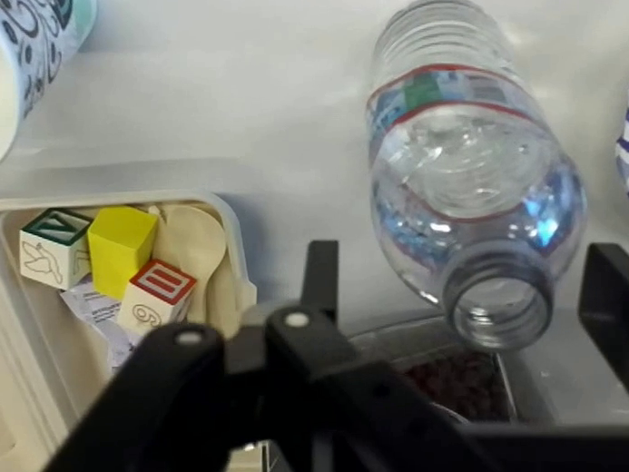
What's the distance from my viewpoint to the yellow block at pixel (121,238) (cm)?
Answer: It's roughly 35.2 centimeters from the lens.
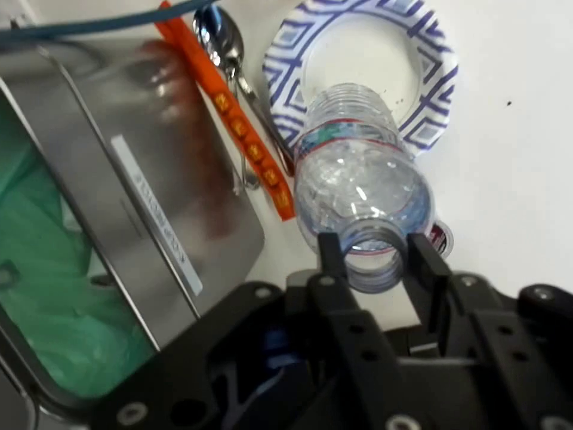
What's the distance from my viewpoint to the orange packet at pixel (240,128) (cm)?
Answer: It's roughly 40.2 centimeters from the lens.
